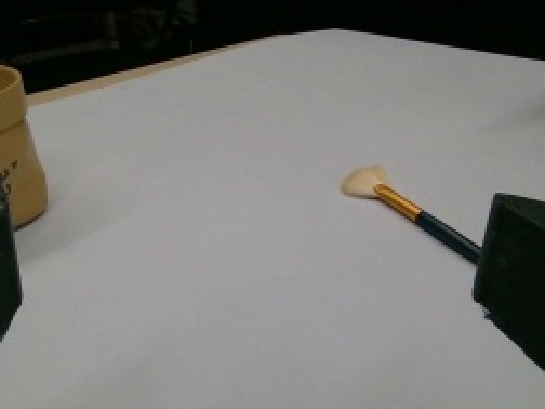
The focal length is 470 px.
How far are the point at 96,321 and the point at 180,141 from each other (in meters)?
0.185

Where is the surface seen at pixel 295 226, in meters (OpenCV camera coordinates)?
(0.011, 0.012, 0.254)

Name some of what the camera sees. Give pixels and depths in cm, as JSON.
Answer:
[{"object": "brush", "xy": [405, 208], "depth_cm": 26.7}]

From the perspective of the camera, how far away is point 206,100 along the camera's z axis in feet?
1.391

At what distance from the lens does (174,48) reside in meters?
1.350

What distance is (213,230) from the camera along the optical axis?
24.5 cm

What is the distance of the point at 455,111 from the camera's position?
1.383ft

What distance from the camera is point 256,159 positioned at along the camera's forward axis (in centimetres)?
32.4

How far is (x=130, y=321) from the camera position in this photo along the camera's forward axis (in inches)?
7.29

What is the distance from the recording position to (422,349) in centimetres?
18.5

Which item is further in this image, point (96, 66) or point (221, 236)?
point (96, 66)

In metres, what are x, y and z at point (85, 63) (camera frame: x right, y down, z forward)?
(-0.538, -0.406, 1.300)

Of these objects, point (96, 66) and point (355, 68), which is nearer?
point (355, 68)

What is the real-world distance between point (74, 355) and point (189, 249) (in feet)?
0.254

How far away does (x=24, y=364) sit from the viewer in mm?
162

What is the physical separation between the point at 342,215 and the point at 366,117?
0.161 metres

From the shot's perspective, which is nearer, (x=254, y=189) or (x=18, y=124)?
(x=18, y=124)

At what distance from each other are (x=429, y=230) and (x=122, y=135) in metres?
0.227
